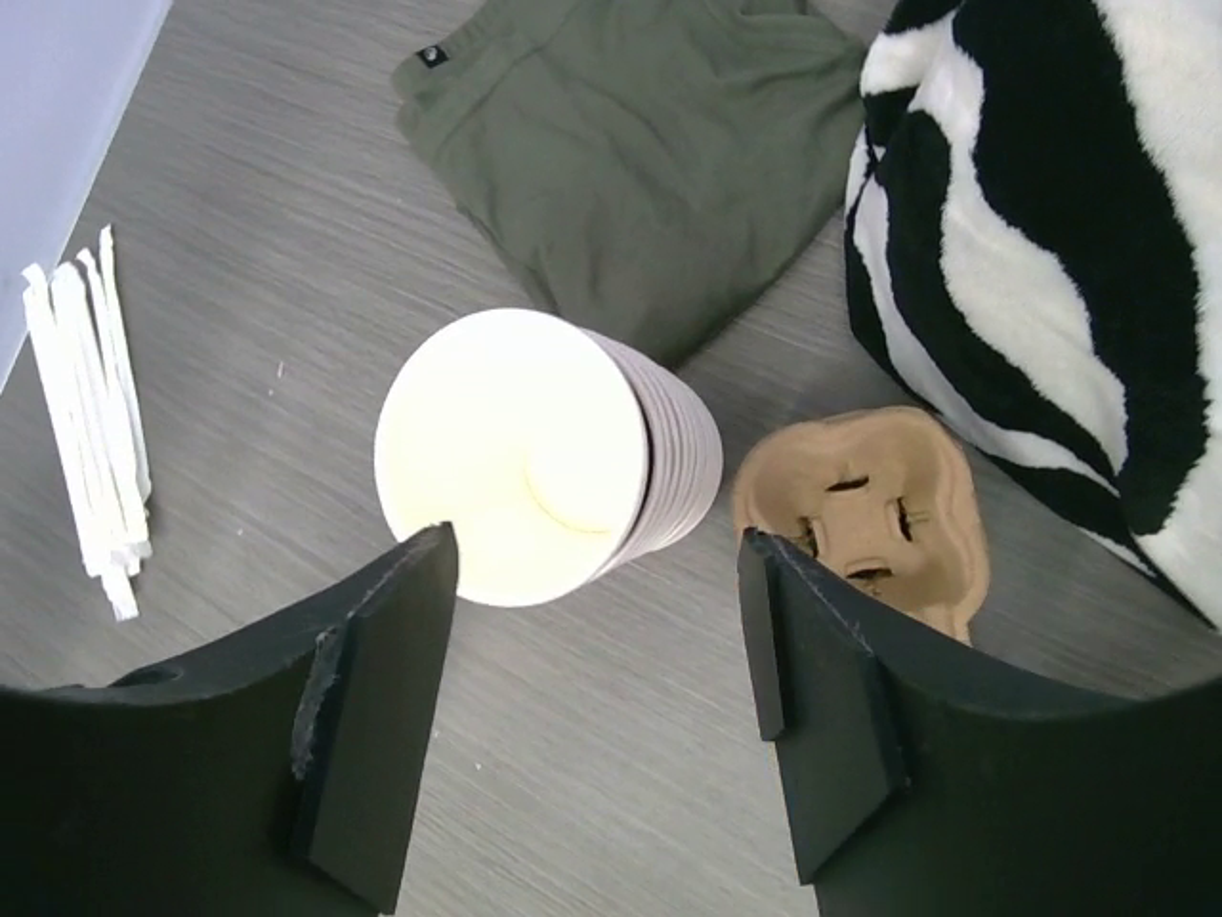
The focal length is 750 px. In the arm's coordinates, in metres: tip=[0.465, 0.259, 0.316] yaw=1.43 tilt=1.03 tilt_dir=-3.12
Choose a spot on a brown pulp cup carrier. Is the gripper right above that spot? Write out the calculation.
Brown pulp cup carrier: pixel (867, 488)
Where the gripper would land: (747, 555)
Error right in the image ~ 0.065 m
Error up in the image ~ 0.033 m
Image right, in the arm's axes = (cos(yaw), sin(yaw)) = (cos(1.43), sin(1.43)) = (0.140, 0.990)
Image up, in the arm's axes = (-sin(yaw), cos(yaw)) = (-0.990, 0.140)
Move = error right * image right + error up * image up = 0.065 * (0.140, 0.990) + 0.033 * (-0.990, 0.140) = (-0.024, 0.069) m
Goal = tip + move = (0.465, 0.259) + (-0.024, 0.069) = (0.441, 0.328) m
Distance to move = sqrt((-0.024)**2 + 0.069**2) = 0.073 m
Lined up (within 0.02 m)? 0.073 >= 0.02, so no
